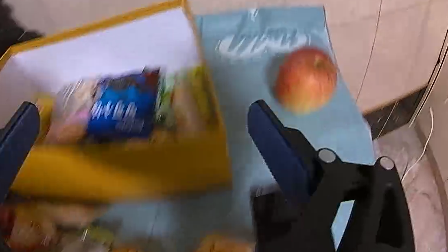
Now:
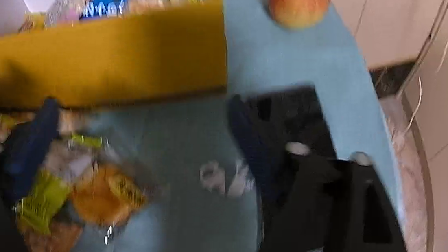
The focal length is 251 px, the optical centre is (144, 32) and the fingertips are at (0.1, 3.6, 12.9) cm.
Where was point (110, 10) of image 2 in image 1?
[117, 110]
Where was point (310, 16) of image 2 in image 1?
[317, 103]
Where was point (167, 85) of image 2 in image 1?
[175, 186]
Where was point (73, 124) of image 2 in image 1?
[86, 218]
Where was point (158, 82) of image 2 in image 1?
[166, 185]
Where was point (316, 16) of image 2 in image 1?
[322, 102]
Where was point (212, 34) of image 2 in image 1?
[215, 154]
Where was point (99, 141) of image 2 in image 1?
[112, 233]
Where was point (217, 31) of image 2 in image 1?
[220, 155]
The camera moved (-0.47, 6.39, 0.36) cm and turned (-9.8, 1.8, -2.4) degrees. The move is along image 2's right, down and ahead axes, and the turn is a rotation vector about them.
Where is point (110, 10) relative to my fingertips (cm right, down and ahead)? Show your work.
Same point in image 1: (117, 110)
Lens distortion: small
Without the rotation = (117, 110) rotated by (9.8, -1.8, 2.4) degrees = (108, 64)
Parallax in y = 64 - 10 = 54 px
Pixels from centre = 64 - 32 = 32 px
Depth = (focal length * move down - pixels from centre * move ahead) / parallax = (251 * 6.39 - 32 * 0.36) / 54 = (1603.89 - 11.52) / 54 = 1592.37 / 54 = 29.5 cm
Right of the camera = (x - centre x) * depth / focal length = (110 - 144) * 29.5 / 251 = -4.0 cm
Down from the camera = (y - centre y) * depth / focal length = (10 - 32) * 29.5 / 251 = -2.6 cm
Offset = (right, down, depth) - fingertips = (-4.0, -2.6, 29.5) - (0.1, 3.6, 12.9) = (-4.1, -6.2, 16.6) cm
Would closing now pinch that exact spot? no
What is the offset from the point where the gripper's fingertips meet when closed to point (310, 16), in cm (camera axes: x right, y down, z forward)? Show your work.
Same point in image 1: (317, 103)
Lens distortion: too large to triangulate
Depth by eye ≈ 23.6 cm
Right of the camera ≈ 18.6 cm
Down from the camera ≈ -1.9 cm
Offset = (right, down, depth) - fingertips = (18.6, -1.9, 23.6) - (0.1, 3.6, 12.9) = (18.5, -5.5, 10.7) cm
Would closing now pinch that exact spot? no
